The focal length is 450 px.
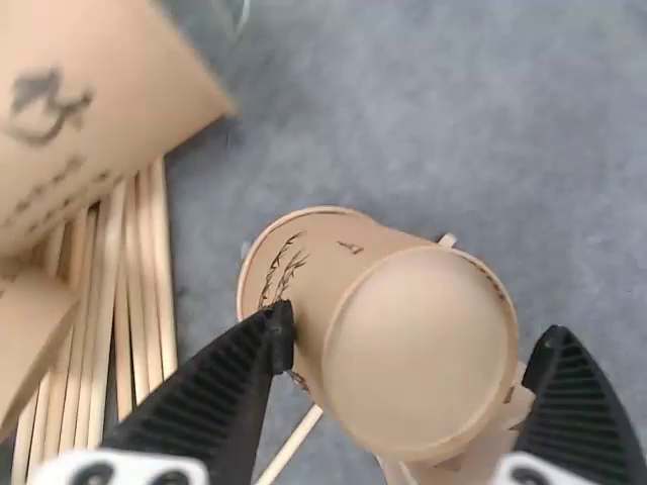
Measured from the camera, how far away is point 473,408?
0.13 metres

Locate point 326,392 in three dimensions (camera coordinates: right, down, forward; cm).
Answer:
(-0.2, 3.9, 12.0)

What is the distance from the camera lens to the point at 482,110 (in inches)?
7.99

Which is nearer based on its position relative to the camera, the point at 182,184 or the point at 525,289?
the point at 182,184

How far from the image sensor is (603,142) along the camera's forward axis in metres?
0.21

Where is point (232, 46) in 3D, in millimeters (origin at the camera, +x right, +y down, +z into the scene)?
(-41, -78, 183)

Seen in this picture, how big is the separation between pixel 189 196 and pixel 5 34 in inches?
3.50

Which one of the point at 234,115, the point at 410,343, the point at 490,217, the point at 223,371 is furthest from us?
the point at 490,217

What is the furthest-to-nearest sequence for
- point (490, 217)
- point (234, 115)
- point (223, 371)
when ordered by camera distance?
point (490, 217) → point (234, 115) → point (223, 371)

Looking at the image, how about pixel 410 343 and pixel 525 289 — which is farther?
pixel 525 289

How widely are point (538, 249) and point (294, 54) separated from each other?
14.4 cm

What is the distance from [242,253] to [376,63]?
0.324 feet

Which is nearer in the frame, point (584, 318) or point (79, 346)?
point (79, 346)

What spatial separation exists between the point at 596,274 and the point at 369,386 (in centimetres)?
16.4

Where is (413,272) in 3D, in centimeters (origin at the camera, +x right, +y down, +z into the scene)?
(2.1, 0.8, 12.0)

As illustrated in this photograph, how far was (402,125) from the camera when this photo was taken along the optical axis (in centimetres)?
19.9

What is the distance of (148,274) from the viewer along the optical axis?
19.2 centimetres

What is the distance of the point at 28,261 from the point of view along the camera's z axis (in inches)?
6.35

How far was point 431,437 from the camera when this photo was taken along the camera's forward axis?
0.13 meters

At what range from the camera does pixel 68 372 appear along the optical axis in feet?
0.64

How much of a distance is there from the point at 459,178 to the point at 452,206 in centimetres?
1.3

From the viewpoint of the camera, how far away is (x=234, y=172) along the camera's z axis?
0.19m

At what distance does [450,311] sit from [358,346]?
2.7 centimetres
